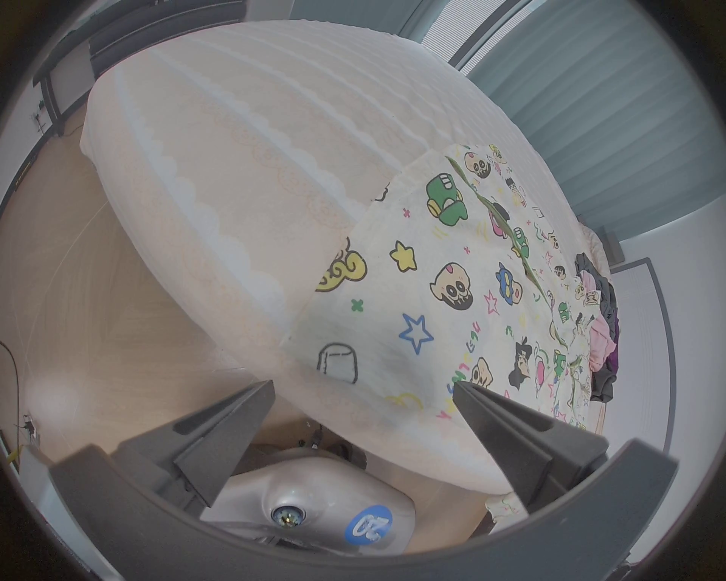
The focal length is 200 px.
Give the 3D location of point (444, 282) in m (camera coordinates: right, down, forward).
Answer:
(0.064, -0.006, 0.145)

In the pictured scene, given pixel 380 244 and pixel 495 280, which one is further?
pixel 495 280

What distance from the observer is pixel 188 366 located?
0.361 metres

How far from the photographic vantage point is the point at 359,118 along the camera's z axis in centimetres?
16.3

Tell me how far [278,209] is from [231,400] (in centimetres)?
10.3

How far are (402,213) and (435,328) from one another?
3.46 inches

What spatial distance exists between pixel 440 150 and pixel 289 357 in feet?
0.902

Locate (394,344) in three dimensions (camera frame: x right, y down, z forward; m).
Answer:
(0.020, 0.033, 0.117)

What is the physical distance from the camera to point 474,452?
138 millimetres

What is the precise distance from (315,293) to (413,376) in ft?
0.264

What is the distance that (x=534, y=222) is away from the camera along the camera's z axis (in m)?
0.272

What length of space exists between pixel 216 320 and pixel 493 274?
23.7cm

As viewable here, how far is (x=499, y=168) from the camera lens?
26.3 centimetres

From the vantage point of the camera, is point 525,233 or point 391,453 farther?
point 525,233

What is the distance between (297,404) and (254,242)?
101mm

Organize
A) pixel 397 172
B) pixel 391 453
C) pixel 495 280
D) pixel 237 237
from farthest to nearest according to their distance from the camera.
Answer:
pixel 495 280 → pixel 397 172 → pixel 391 453 → pixel 237 237

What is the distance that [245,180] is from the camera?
103mm

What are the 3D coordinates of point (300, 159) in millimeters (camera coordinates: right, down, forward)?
(-44, -93, 120)

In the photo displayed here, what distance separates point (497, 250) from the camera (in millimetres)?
190

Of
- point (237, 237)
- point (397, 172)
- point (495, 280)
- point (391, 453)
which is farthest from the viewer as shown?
point (495, 280)

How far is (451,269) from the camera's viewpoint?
153 millimetres

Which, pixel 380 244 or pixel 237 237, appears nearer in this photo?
pixel 237 237

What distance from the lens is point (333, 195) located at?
4.86 inches
